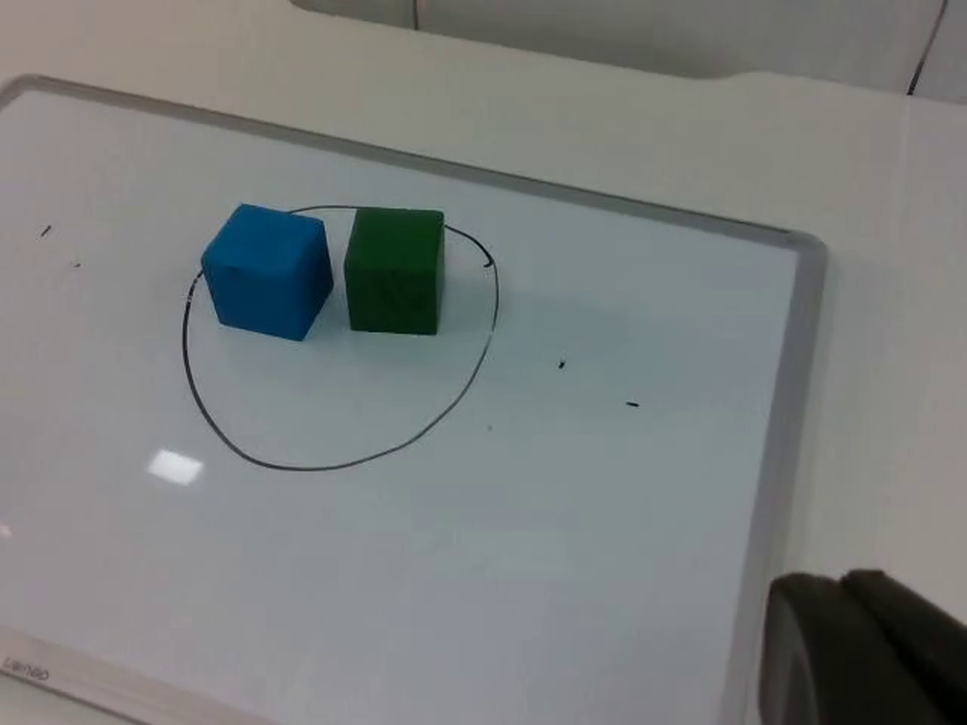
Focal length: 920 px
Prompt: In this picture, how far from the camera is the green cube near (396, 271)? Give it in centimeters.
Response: It's roughly 47.4 cm from the lens.

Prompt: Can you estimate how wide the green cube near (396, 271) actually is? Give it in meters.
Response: About 0.051 m, judging by the image.

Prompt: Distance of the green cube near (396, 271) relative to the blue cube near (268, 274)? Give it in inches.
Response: Roughly 2.6 in in a straight line.

